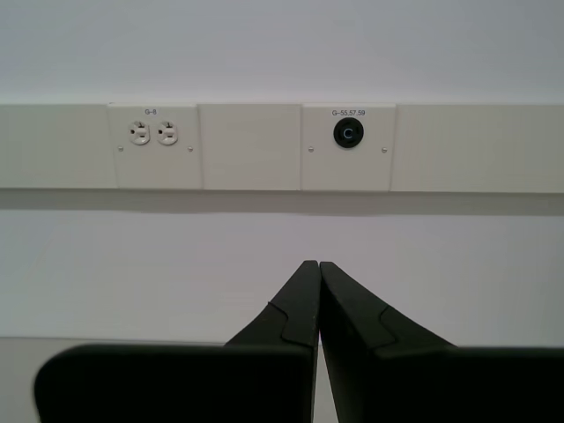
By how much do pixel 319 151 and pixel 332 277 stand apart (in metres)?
0.383

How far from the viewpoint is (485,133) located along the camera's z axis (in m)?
0.454

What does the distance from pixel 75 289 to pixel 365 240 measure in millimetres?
497

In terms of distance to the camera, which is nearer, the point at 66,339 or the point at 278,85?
the point at 278,85

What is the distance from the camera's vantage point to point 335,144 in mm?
459

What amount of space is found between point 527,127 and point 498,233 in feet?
0.555

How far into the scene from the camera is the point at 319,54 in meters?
0.453

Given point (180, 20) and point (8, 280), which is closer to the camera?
point (180, 20)

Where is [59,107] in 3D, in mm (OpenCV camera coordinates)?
(-304, -140, 449)

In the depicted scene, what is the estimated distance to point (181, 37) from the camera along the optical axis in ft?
1.472

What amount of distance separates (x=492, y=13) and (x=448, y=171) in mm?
205

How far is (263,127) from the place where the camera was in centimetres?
45.4

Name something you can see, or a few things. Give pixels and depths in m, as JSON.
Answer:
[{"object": "round black socket", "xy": [349, 133], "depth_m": 0.454}]

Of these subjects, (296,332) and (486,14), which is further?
(486,14)

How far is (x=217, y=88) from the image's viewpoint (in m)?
0.467

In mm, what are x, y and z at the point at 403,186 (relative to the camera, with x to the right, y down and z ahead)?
(157, -38, 476)

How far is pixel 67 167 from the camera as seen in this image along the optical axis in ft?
1.557

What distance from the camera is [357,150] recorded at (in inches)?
18.13
